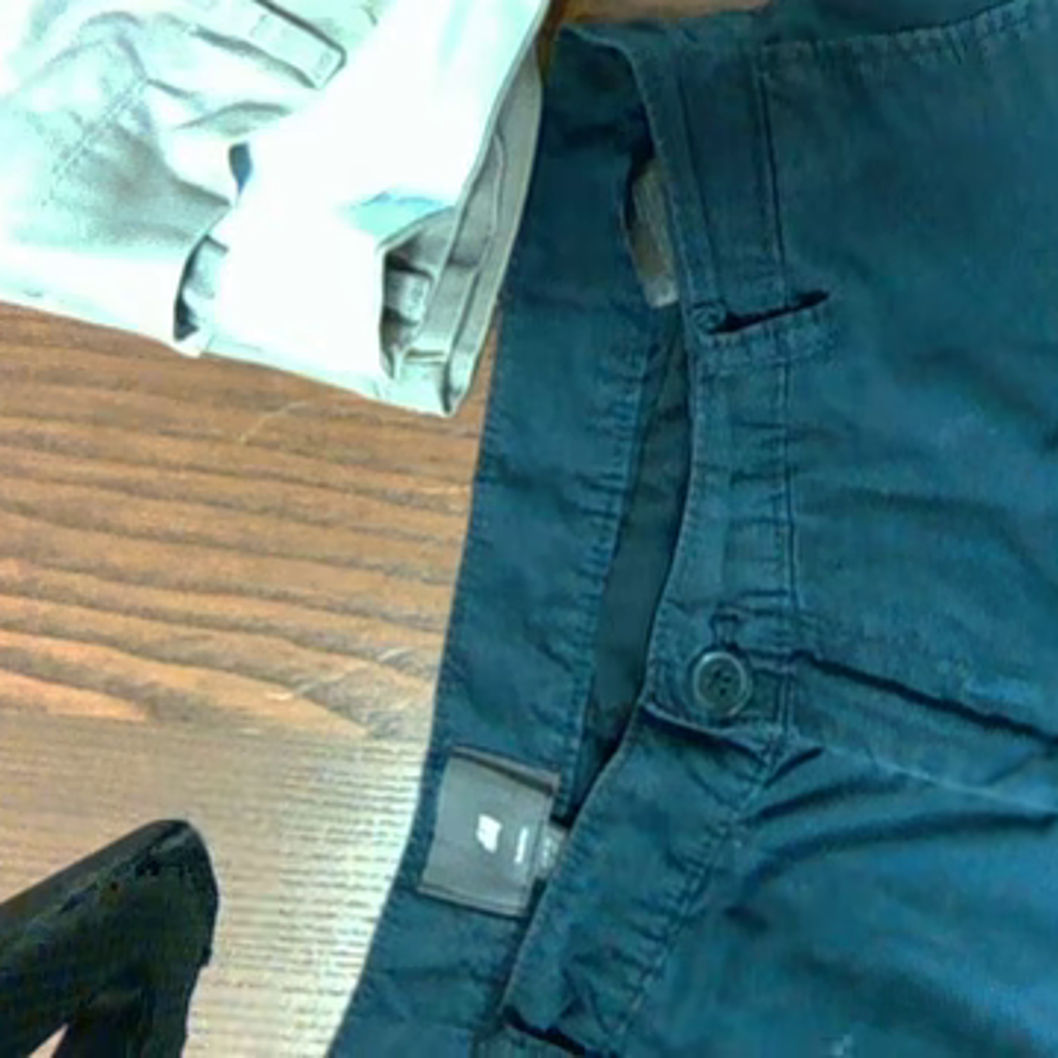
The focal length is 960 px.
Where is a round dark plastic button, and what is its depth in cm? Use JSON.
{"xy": [718, 674], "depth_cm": 26.1}
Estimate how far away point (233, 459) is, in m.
0.258
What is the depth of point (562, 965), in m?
0.263
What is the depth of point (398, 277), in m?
0.202
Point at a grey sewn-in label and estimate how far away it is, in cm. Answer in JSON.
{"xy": [495, 847], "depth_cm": 26.2}
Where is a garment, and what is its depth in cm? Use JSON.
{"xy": [1030, 527], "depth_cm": 26.2}
